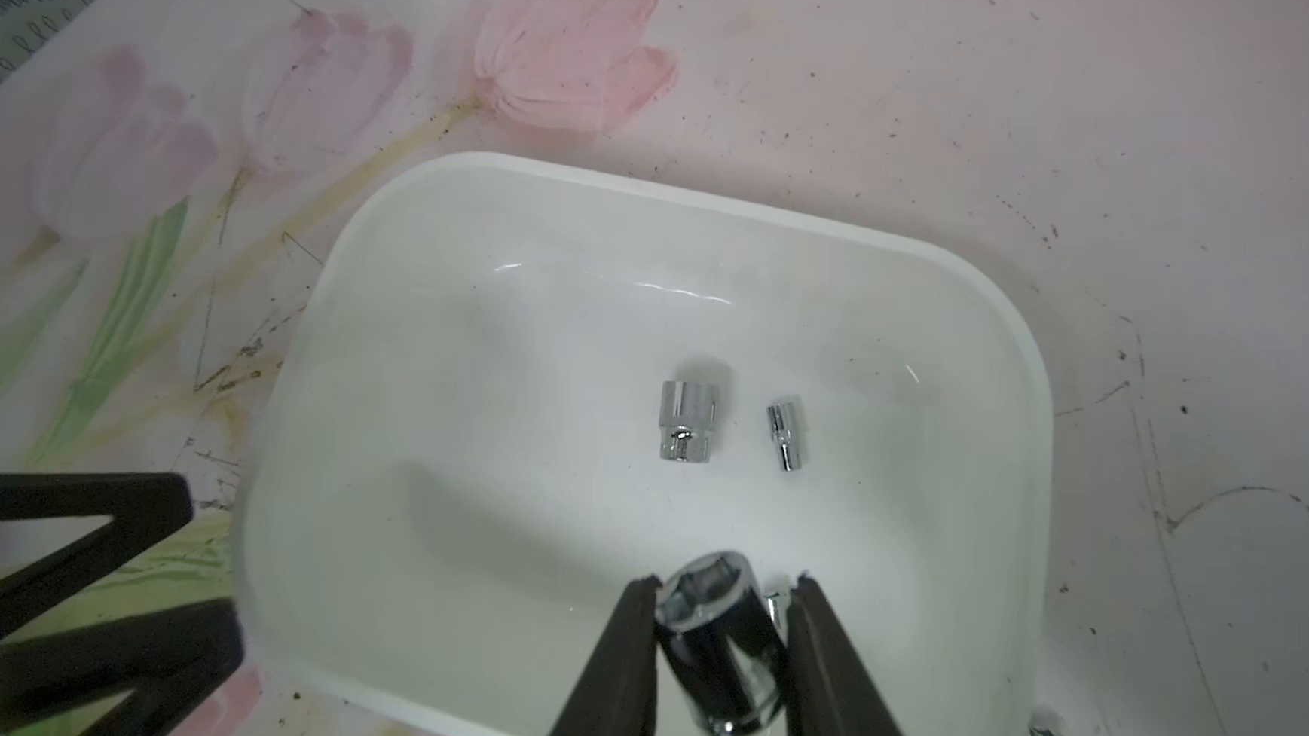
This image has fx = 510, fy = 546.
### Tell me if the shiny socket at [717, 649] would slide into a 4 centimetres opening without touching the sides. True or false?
true

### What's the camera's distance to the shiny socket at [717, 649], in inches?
~3.3 inches

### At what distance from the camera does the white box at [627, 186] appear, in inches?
~7.0 inches

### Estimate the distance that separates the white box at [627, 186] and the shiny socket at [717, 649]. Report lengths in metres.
~0.138 metres

